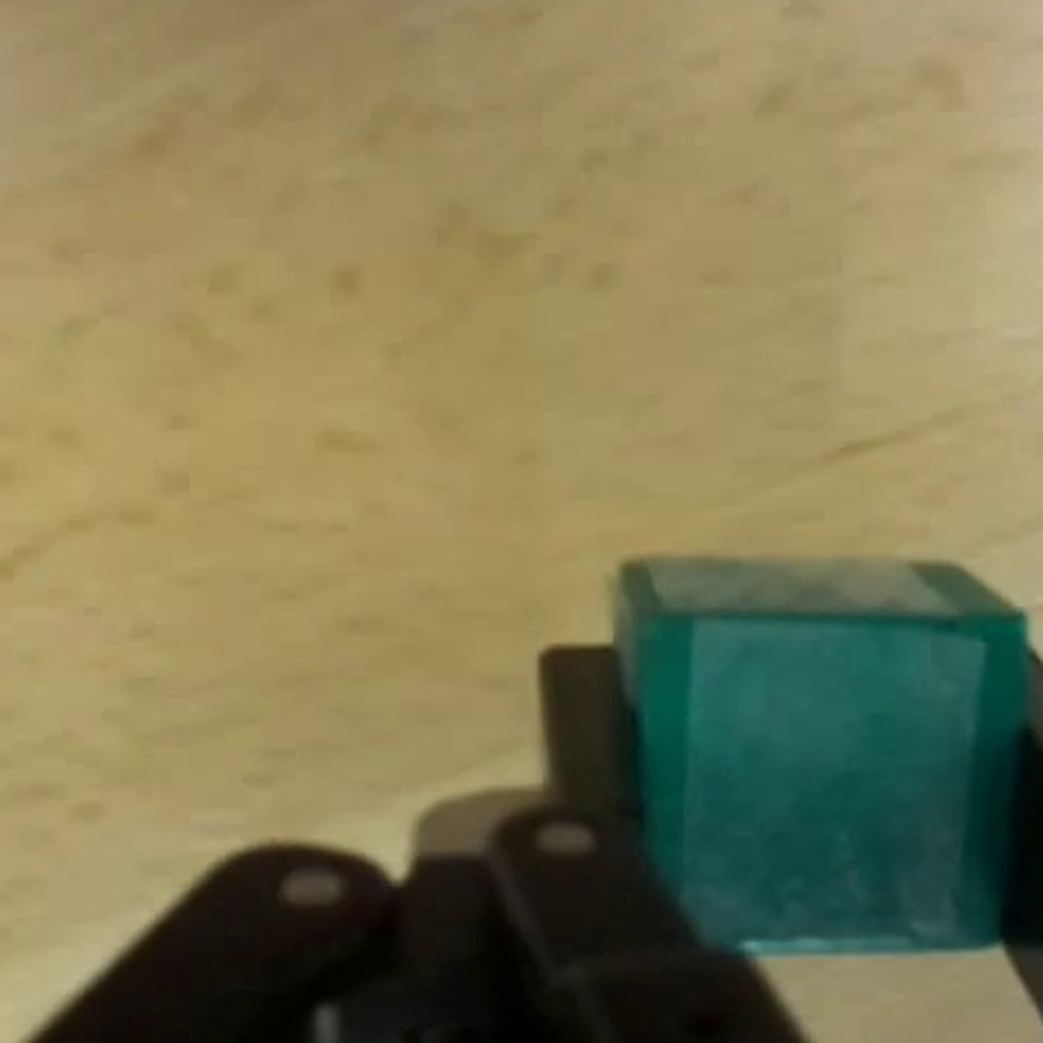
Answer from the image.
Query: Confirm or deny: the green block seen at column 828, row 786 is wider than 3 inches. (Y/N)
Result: N.
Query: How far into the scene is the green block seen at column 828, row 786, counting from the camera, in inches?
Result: About 5.6 inches.
